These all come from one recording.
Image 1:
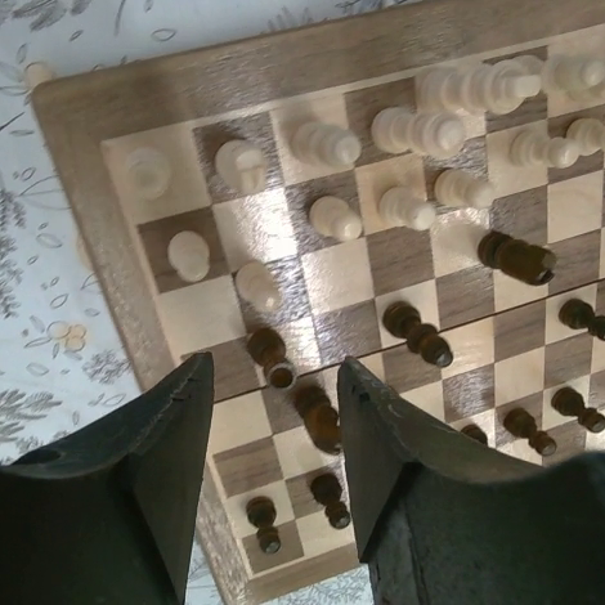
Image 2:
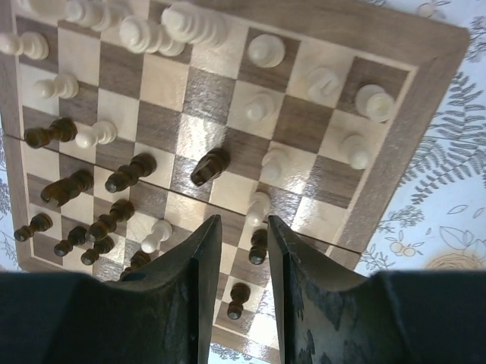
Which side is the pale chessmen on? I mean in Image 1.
right

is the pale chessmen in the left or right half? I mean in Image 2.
left

